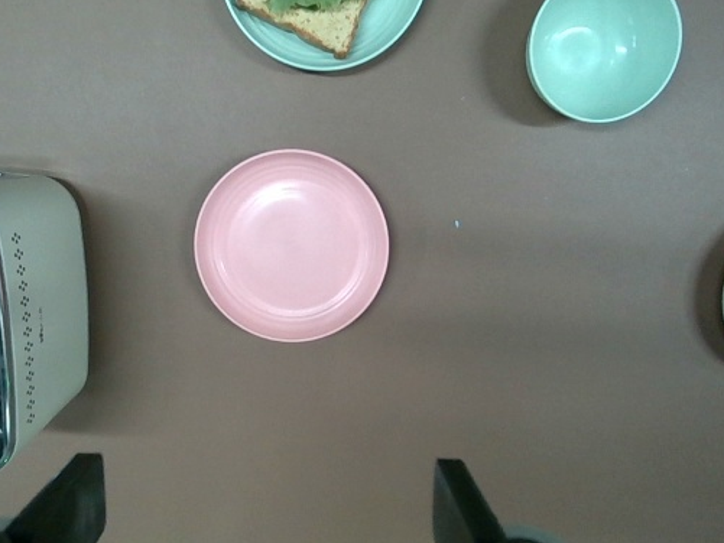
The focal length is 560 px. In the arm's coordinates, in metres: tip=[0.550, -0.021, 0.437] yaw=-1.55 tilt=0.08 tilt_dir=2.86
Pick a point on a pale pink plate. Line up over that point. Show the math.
Pale pink plate: at (292, 244)
Going straight down, the gripper lands at: (305, 267)
Offset right in the picture ~ -0.013 m
Offset up in the picture ~ 0.024 m
Picture right, in the arm's axes = (cos(yaw), sin(yaw)) = (cos(-1.55), sin(-1.55)) = (0.021, -1.000)
Picture up, in the arm's axes = (-sin(yaw), cos(yaw)) = (1.000, 0.021)
Move = offset right * picture right + offset up * picture up = -0.013 * (0.021, -1.000) + 0.024 * (1.000, 0.021) = (0.024, 0.014) m
New position = tip + move = (0.550, -0.021) + (0.024, 0.014) = (0.574, -0.007) m
Length of the move = sqrt(0.024**2 + 0.014**2) = 0.028 m
Lined up before moving (within 0.02 m)? 0.028 >= 0.02, so no
